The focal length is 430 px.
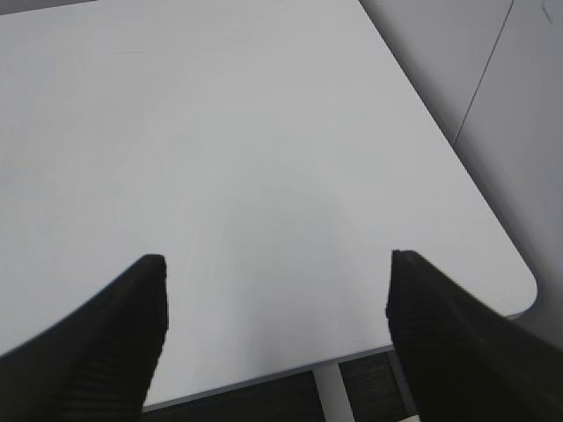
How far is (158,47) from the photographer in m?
0.552

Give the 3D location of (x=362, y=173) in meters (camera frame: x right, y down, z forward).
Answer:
(0.078, -0.021, 0.424)

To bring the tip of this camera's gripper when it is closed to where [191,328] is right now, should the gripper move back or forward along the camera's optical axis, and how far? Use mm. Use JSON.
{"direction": "forward", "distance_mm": 215}

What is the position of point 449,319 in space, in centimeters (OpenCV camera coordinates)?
(3.2, 2.4, 8.4)

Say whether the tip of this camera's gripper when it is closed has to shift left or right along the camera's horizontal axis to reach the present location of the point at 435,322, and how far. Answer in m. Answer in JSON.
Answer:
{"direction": "right", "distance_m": 0.033}

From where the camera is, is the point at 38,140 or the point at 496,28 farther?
the point at 38,140

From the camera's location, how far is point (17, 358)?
0.072 metres

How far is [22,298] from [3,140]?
0.197 m

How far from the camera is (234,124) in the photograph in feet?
1.536

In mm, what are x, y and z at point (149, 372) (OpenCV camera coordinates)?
(-33, 43, 107)

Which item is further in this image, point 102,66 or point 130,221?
point 102,66

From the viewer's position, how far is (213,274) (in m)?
0.363

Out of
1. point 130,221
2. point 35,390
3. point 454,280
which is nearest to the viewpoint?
point 35,390

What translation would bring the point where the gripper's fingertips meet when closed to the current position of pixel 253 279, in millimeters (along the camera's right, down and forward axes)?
(-24, 45, 238)

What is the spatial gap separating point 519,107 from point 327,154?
0.175 m

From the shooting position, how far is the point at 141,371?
101mm

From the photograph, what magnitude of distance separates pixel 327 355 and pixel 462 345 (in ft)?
0.853

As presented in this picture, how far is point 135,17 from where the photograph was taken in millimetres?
594

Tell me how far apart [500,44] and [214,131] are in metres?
0.285

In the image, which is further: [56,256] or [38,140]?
[38,140]

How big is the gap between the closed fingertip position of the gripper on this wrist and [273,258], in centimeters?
25.1

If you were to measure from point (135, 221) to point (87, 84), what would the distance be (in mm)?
215

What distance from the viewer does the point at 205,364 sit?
1.050 feet

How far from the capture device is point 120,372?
89 mm

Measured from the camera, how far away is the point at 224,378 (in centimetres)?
31.4

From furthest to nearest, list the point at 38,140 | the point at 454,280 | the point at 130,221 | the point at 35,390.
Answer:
the point at 38,140
the point at 130,221
the point at 454,280
the point at 35,390

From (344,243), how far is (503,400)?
1.031 feet
